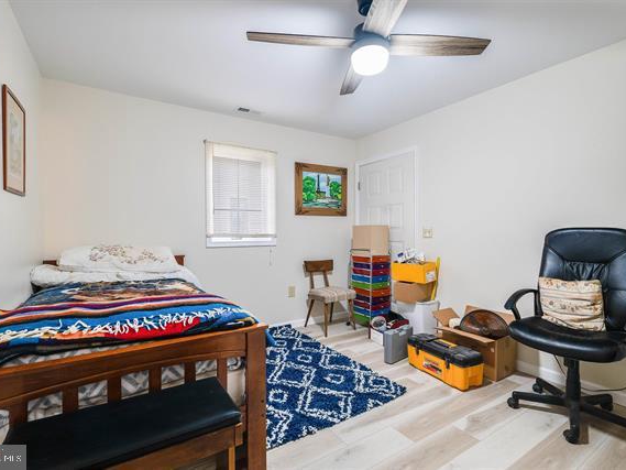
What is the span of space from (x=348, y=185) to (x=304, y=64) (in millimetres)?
2104

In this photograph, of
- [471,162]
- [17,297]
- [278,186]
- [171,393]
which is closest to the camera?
[171,393]

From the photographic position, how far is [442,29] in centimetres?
186

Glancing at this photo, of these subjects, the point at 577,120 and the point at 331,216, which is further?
the point at 331,216

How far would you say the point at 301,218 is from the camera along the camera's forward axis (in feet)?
12.4

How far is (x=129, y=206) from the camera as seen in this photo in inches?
109

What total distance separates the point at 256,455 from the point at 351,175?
3510mm

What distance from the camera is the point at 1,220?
1.54 m

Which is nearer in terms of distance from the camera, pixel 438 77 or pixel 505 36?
pixel 505 36

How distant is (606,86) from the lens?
213 centimetres

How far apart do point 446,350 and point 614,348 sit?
0.96 m

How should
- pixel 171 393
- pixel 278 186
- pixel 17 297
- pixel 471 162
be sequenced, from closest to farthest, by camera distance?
pixel 171 393 → pixel 17 297 → pixel 471 162 → pixel 278 186

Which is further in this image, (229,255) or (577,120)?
(229,255)

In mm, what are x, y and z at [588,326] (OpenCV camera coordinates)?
(1678, 558, 1903)

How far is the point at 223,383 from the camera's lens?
4.01 ft

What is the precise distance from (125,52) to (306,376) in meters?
2.74

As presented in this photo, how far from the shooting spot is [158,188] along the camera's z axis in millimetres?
2895

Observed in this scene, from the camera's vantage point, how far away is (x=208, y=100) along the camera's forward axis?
2.87 meters

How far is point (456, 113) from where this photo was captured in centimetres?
300

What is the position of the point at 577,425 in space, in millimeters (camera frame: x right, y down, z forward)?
(1443, 1043, 1703)

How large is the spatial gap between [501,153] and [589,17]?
103 centimetres

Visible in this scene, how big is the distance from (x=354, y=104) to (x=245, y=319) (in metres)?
2.46

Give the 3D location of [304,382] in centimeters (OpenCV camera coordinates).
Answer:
(-7, 112, 229)
